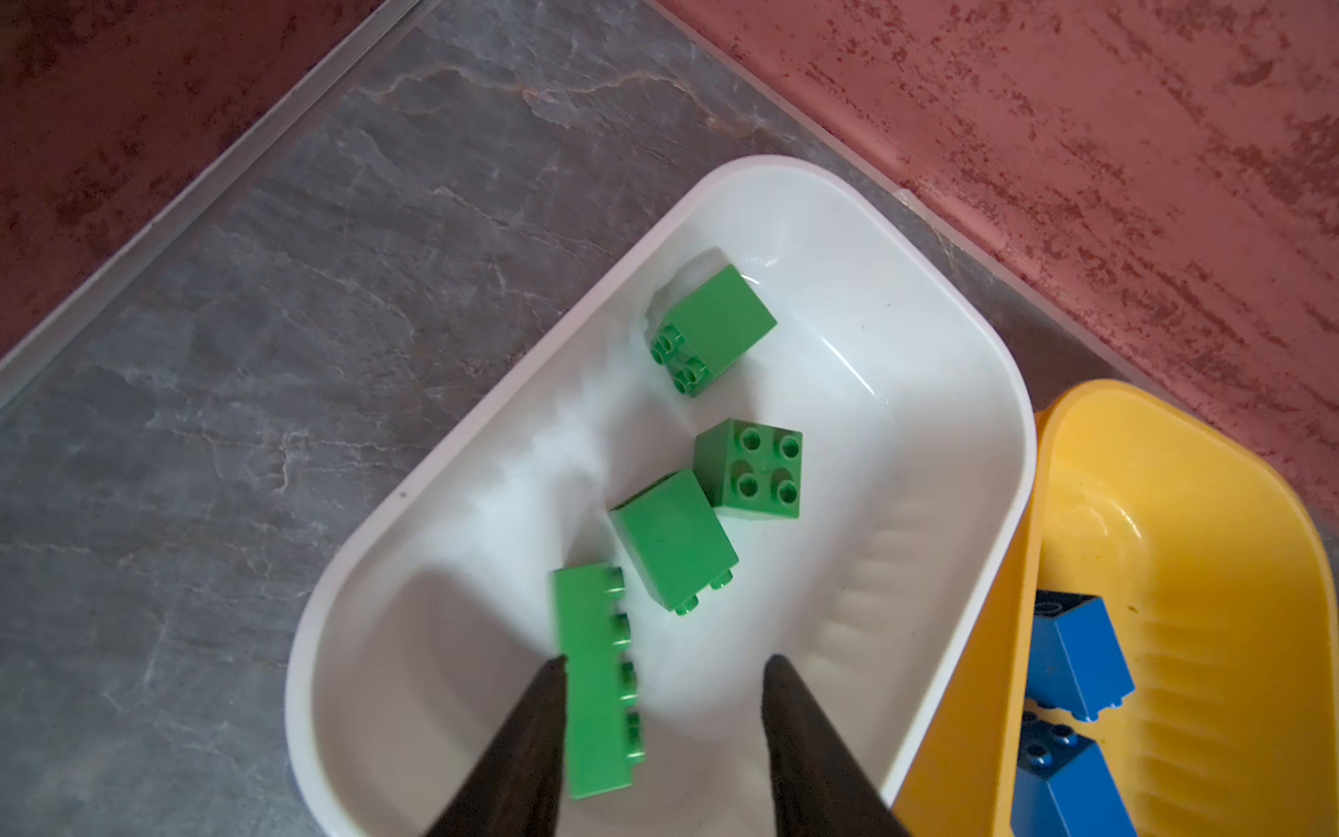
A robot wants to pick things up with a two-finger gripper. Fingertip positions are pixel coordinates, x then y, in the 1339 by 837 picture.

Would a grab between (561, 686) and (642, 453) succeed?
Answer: No

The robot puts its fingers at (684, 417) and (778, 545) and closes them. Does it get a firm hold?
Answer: Yes

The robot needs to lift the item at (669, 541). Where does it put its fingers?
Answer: [[662, 444], [751, 566]]

